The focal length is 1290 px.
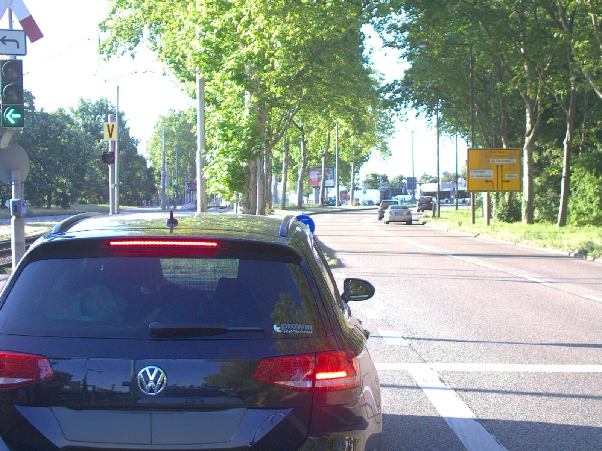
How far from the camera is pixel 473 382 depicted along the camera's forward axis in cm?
1092

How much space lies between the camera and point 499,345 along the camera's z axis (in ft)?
45.5

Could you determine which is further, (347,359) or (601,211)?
(601,211)

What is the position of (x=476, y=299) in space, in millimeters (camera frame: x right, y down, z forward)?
(2746, 1154, 20255)

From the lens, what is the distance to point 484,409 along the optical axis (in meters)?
9.69

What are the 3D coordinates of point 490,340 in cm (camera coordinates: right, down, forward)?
(210, 127, 1431)

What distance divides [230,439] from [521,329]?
1135cm

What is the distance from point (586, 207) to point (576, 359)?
64.6 m

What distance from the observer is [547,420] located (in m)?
9.04

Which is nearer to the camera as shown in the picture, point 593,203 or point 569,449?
point 569,449

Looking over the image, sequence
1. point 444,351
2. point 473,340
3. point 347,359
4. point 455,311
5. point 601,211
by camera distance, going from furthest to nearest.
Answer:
1. point 601,211
2. point 455,311
3. point 473,340
4. point 444,351
5. point 347,359

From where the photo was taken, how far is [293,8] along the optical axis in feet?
136

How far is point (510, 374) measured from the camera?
11.5m

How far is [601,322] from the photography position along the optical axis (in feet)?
55.0

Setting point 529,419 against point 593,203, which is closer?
point 529,419

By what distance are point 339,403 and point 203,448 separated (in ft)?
1.75

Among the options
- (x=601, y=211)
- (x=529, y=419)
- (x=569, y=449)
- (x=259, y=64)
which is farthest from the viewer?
(x=601, y=211)

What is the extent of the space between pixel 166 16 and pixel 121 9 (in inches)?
427

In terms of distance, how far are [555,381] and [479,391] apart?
3.11 ft

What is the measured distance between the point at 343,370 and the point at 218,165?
3611cm

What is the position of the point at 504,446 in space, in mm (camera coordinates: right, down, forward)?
(1288, 1390, 8193)

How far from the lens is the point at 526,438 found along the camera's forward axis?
8.52m

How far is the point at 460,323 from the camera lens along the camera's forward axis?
1623cm
